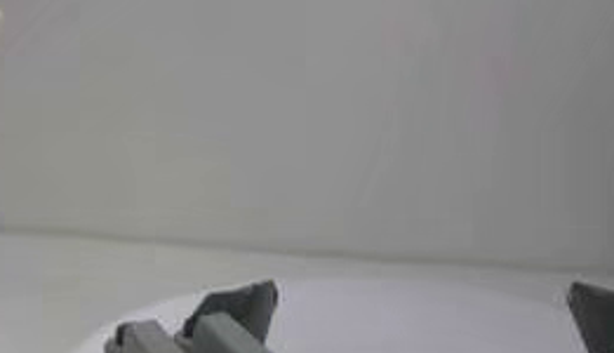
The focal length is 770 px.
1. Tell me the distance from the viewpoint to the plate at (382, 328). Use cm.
Its depth is about 51cm.
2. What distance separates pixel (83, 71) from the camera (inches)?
Estimated at 28in.
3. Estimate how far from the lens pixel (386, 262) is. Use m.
Depth: 0.70m.
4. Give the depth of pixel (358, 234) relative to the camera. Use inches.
The camera is 28in from pixel (358, 234).
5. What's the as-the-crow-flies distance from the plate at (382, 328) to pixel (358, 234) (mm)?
Straight line: 210mm.
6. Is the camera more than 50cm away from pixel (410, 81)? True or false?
true
